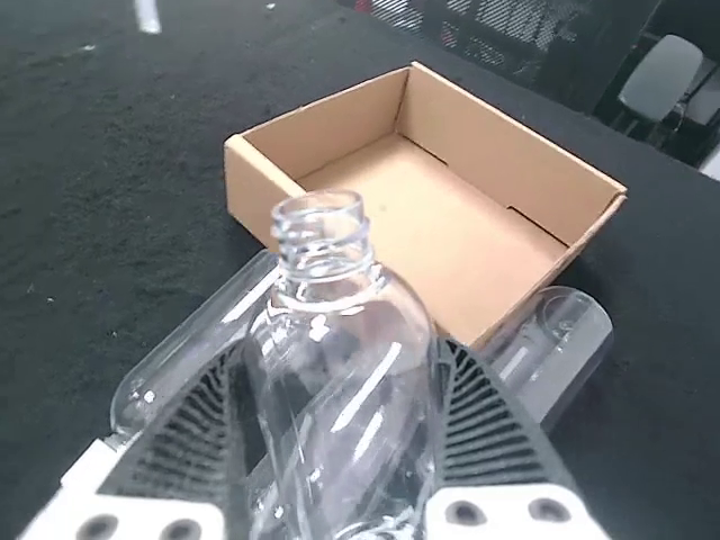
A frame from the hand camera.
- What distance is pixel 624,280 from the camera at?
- 30.1 centimeters.
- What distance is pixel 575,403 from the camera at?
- 24.5 centimeters.
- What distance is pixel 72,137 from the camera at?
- 29.6 centimeters.
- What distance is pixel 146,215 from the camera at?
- 27.0 centimeters.
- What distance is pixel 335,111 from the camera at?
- 31.1 centimeters.
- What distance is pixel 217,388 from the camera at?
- 10.5 centimeters.
